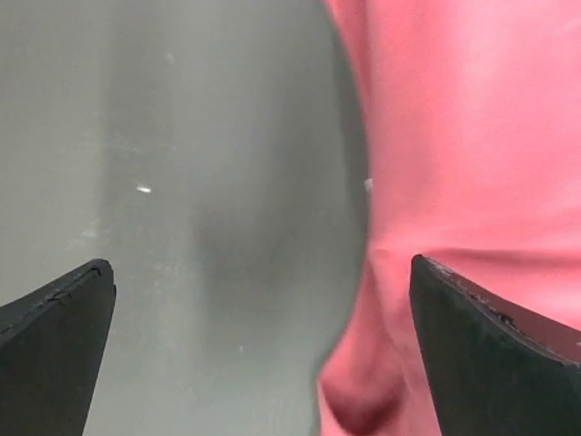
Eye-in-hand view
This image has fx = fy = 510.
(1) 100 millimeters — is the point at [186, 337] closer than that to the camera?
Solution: no
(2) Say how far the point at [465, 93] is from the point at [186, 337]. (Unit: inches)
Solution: Just about 5.3 inches.
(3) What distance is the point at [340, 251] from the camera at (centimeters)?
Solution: The camera is 19.3 centimeters from the point at [340, 251].
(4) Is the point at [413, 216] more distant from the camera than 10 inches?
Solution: no
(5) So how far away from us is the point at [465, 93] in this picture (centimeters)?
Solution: The point at [465, 93] sits about 17.2 centimeters away.
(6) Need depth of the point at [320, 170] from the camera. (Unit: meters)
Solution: I'd estimate 0.189 meters.
